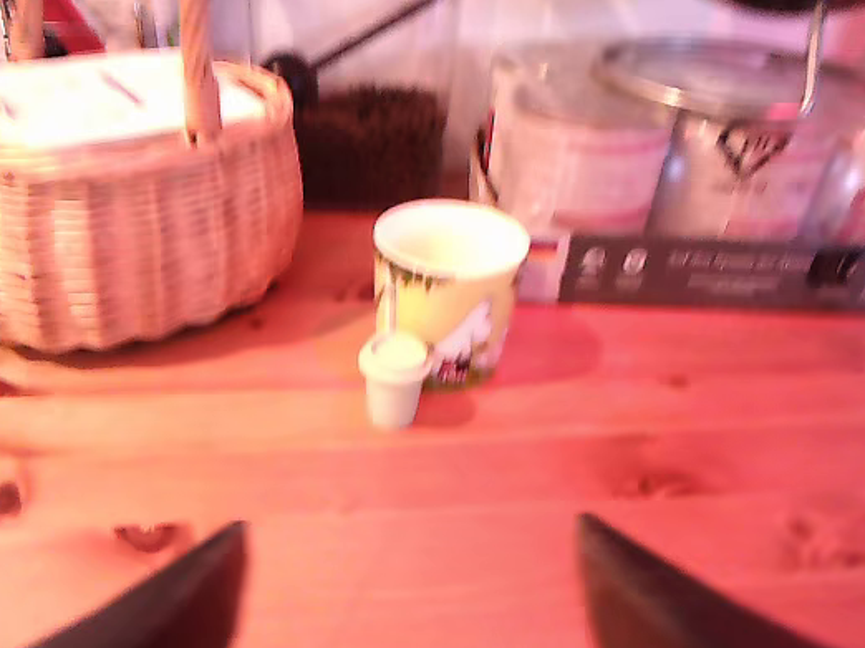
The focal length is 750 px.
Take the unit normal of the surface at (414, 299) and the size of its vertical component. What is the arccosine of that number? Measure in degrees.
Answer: ~88°
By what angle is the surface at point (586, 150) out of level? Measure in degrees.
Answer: ~89°
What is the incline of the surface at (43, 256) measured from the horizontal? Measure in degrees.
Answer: ~88°
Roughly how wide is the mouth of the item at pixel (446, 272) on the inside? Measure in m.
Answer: ~0.08 metres
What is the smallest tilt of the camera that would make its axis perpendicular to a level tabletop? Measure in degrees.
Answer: ~58°
